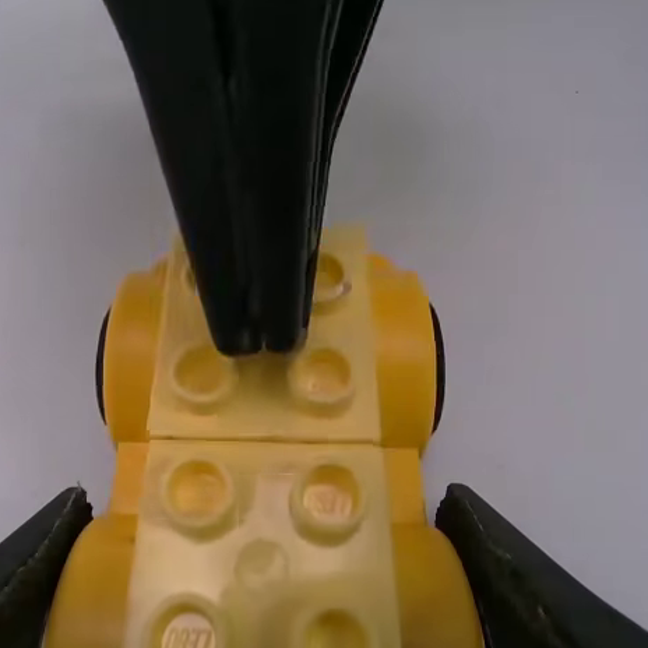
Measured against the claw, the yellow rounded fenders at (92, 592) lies left.
